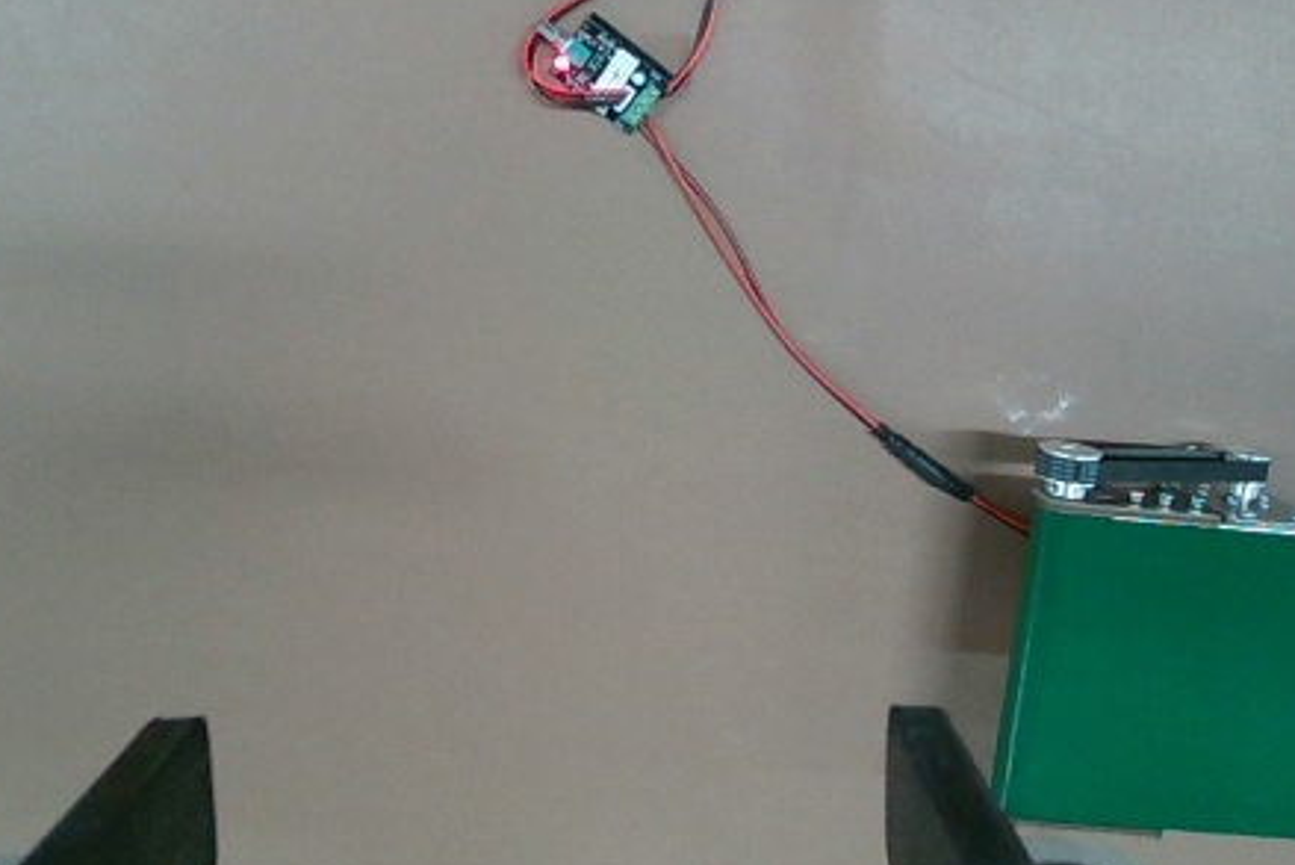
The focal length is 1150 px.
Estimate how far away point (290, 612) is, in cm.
57.9
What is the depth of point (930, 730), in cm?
13.9
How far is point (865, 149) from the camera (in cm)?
55.3
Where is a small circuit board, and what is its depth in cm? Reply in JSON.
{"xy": [603, 63], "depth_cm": 53.4}
